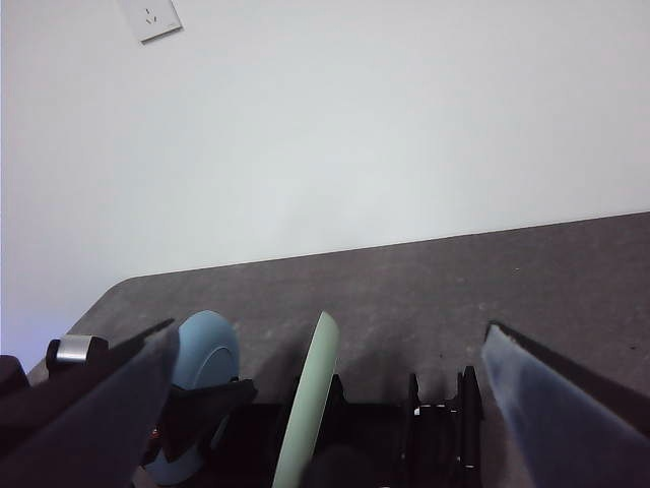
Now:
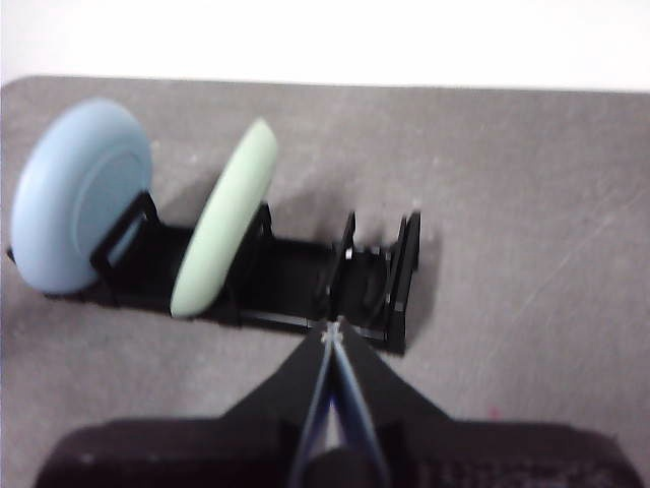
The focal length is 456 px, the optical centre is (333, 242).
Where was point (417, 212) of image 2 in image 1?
[471, 366]
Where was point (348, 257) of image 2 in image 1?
[417, 414]
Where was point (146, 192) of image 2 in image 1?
[236, 377]
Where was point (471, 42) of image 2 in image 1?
[489, 196]
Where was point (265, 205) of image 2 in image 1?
[336, 376]
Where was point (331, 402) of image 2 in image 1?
on the gripper
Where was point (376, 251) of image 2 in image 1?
[441, 405]
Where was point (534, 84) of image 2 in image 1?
[556, 219]
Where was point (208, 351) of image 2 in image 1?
out of view
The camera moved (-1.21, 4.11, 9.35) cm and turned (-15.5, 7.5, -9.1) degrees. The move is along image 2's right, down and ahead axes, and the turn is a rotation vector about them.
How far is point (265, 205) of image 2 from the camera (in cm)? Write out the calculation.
In image 1: (336, 376)
Lens distortion: small
Corrected for the turn = (336, 376) rotated by (15.5, -7.5, 9.1) degrees = (266, 244)
Disparity in y = 244 - 205 = 39 px
Pixels from centre = 244 - 242 = 2 px
Depth = (focal length × move down - pixels from centre × move ahead) / disparity = (456 × 4.11 - 2 × 9.35) / 39 = (1874.16 - 18.7) / 39 = 1855.46 / 39 = 47.6 cm
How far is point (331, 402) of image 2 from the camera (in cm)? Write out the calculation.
In image 1: it moves with the camera, so can't triangulate
Depth by eye ≈ 12.1 cm
